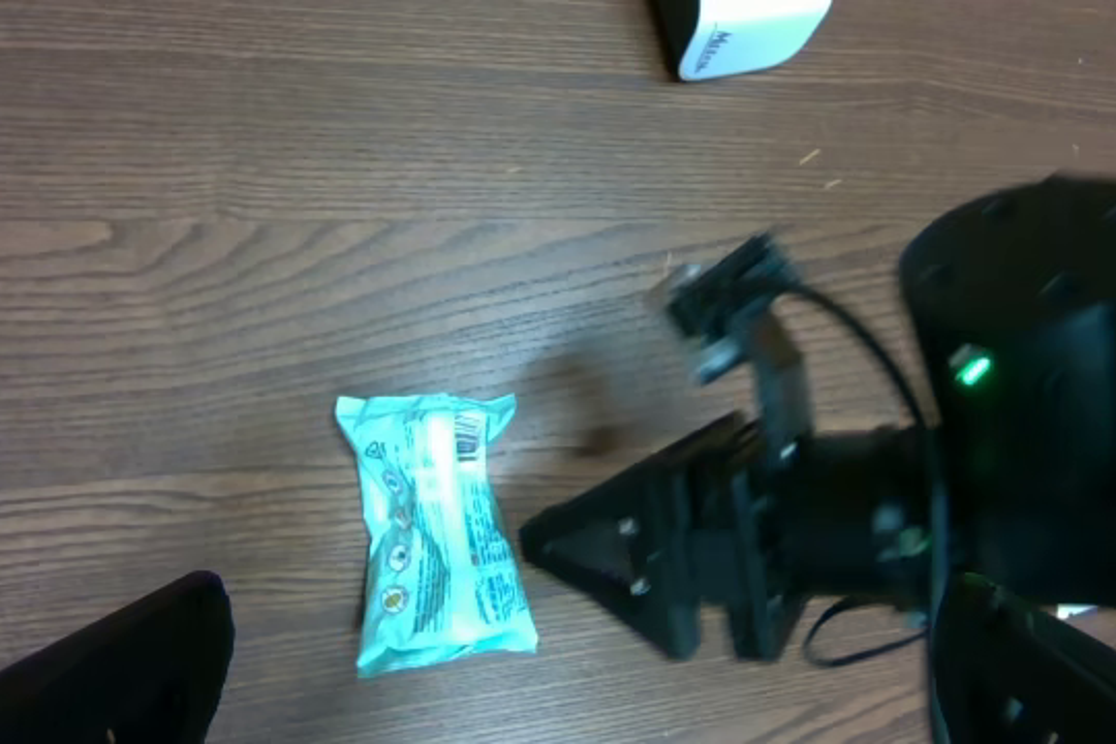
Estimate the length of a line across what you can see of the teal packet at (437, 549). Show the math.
Physical size ≈ 12.4 cm
Endpoints: (424, 394), (447, 660)
Size in the image = √((447 - 424)² + (660 - 394)²) = 267 px
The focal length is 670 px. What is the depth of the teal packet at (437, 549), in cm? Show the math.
Depth = focal length · physical size / size in the image = 670 · 12.4 / 267 = 31.1 cm
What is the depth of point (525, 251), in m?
0.370
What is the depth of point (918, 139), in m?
0.452
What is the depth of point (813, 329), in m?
0.410
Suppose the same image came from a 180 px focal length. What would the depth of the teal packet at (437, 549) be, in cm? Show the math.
Depth = focal length · physical size / size in the image = 180 · 12.4 / 267 = 8.4 cm
